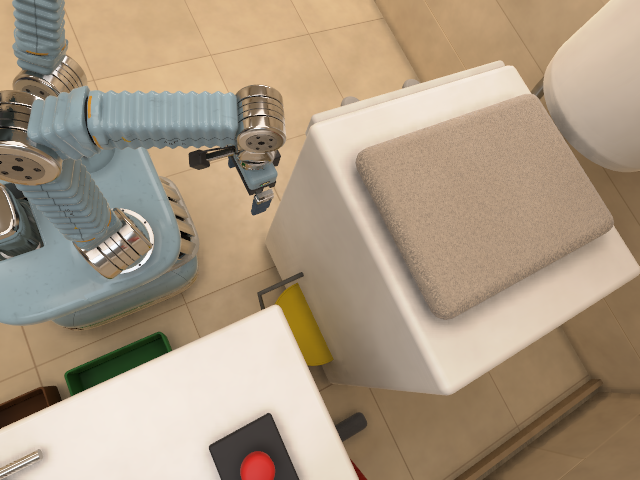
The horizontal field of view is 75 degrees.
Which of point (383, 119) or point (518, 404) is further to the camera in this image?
point (518, 404)

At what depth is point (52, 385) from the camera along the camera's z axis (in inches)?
53.06

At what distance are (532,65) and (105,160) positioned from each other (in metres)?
1.504

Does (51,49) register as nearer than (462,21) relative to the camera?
Yes

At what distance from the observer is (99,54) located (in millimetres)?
1730

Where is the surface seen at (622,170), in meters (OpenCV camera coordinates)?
(0.798, -0.183, 1.093)

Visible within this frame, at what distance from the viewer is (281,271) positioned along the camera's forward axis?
5.164 feet

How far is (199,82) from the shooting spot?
180.6cm

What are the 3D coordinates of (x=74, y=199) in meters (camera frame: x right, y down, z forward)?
(-0.383, -0.063, 0.646)

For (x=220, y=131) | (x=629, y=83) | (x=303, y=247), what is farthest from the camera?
(x=303, y=247)

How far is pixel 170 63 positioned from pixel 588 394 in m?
2.287

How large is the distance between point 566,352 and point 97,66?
2366 millimetres

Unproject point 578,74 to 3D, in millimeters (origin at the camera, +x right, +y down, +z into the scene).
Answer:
(626, -401, 1004)

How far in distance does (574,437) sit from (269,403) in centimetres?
144.3

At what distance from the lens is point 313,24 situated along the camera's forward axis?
6.745 ft

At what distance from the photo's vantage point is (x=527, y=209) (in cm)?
87.7

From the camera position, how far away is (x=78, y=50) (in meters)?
1.713

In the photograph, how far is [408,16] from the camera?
2.024m

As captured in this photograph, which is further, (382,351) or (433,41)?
(433,41)

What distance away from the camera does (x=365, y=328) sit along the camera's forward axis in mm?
1019

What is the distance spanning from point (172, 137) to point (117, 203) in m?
0.609

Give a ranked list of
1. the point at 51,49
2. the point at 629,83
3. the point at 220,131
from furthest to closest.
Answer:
the point at 629,83 > the point at 51,49 > the point at 220,131

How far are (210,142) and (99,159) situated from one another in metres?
0.644
